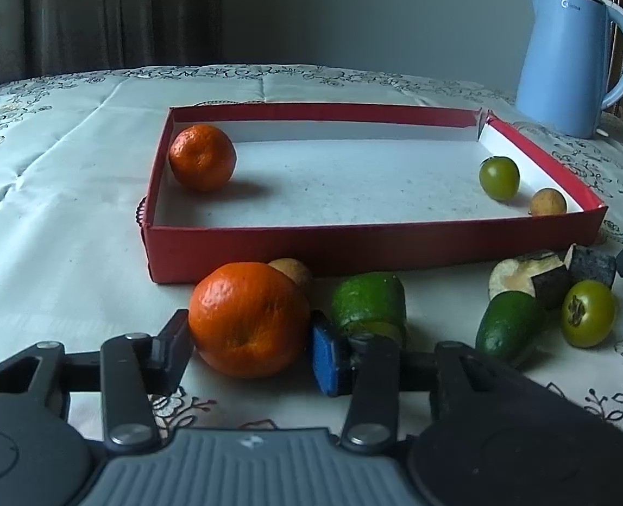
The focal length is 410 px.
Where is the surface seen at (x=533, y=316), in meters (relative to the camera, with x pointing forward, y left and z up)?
(0.162, -0.101, -0.030)

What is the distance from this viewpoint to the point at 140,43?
2.827 ft

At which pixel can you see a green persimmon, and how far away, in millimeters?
(589, 313), 169 millimeters

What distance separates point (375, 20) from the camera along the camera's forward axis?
1.078m

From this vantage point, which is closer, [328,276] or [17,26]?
[328,276]

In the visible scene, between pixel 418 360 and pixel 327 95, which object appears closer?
pixel 418 360

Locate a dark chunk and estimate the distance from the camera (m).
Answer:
[551,280], 0.180 m

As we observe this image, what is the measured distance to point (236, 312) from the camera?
12.8cm

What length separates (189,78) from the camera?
0.515 metres

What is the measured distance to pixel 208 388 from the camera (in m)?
0.148

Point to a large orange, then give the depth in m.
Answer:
(249,318), 0.128 m

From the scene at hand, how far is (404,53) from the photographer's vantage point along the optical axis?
111.1cm

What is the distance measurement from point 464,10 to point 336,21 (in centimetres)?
40.2

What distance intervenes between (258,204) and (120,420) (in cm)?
20.5

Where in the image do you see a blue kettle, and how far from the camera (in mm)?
[573,60], 470 mm

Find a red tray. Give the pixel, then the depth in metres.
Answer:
(370, 250), 0.201 metres

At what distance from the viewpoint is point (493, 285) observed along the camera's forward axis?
197mm

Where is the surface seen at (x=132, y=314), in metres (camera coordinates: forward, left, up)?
(0.173, 0.082, -0.030)

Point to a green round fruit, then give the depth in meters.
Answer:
(501, 178), 0.287 meters

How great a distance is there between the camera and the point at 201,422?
134 mm

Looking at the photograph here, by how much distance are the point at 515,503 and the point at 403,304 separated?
0.119 meters

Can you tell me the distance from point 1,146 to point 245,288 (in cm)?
36.0
